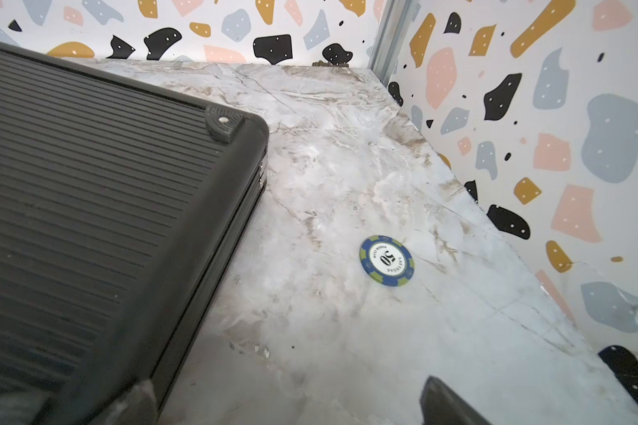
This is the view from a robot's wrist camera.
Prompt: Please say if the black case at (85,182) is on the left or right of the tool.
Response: left

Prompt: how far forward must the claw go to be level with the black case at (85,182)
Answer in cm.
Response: 6.2 centimeters

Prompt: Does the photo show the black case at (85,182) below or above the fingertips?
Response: above

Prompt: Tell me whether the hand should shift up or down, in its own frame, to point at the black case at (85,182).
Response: up

